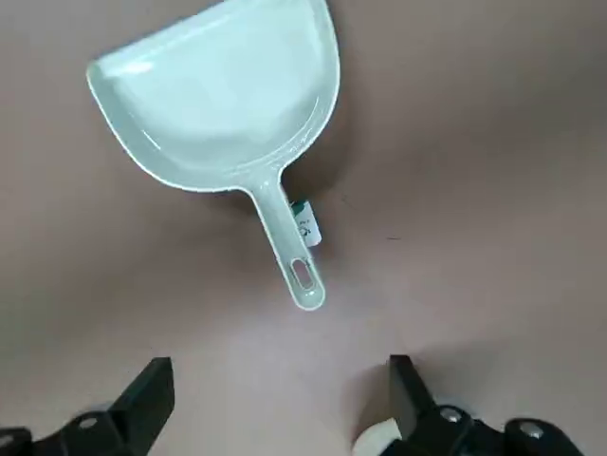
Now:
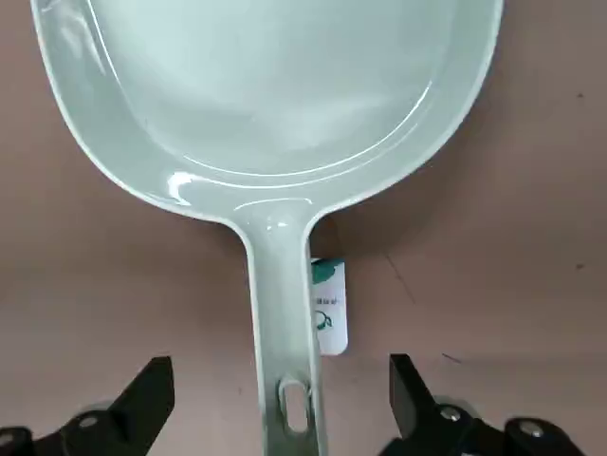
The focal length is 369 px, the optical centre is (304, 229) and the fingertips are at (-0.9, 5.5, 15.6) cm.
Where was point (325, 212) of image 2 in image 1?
[285, 166]
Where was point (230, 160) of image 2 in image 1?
[228, 160]
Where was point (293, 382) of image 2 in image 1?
[297, 259]
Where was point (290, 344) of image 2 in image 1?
[291, 245]
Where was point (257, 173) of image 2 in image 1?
[245, 164]
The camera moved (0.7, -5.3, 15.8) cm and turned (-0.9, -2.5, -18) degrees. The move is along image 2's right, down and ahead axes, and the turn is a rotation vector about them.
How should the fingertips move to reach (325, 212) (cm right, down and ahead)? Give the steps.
Same point in image 1: (285, 166)
Lens distortion: small
Corrected for the turn = (285, 166) rotated by (0.9, 2.5, 18) degrees = (322, 160)
Parallax in y = 160 - 212 = -52 px
Pixels from centre = 160 - 229 = -69 px
Depth = (focal length * move down - pixels from centre * move ahead) / parallax = (369 * (-5.3) - (-69) * 15.8) / (-52) = (-1955.7 - (-1090.2)) / (-52) = -865.5 / (-52) = 16.6 cm
Right of the camera = (x - centre x) * depth / focal length = (325 - 304) * 16.6 / 369 = 0.9 cm
Down from the camera = (y - centre y) * depth / focal length = (212 - 229) * 16.6 / 369 = -0.8 cm
Offset = (right, down, depth) - fingertips = (0.9, -0.8, 16.6) - (-0.9, 5.5, 15.6) = (1.8, -6.3, 1.0) cm
Between the fingers? no
